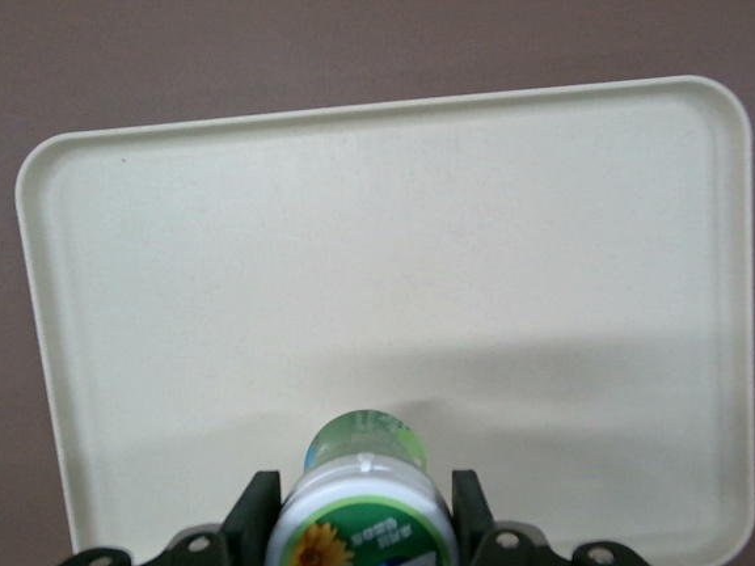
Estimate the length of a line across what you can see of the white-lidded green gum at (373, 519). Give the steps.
Actual size ~ 4.6 cm
Edges: (278, 519), (450, 519)
Apparent size = 450 - 278 = 172 px
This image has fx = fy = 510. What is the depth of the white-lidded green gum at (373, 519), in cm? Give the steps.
Distance from the camera = focal length * actual size / apparent size = 510 * 4.6 / 172 = 13.6 cm
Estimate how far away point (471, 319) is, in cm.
28.0
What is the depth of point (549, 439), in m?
0.286
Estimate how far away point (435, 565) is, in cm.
13.4
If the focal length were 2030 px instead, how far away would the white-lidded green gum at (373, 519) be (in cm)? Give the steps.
Distance from the camera = focal length * actual size / apparent size = 2030 * 4.6 / 172 = 54.3 cm
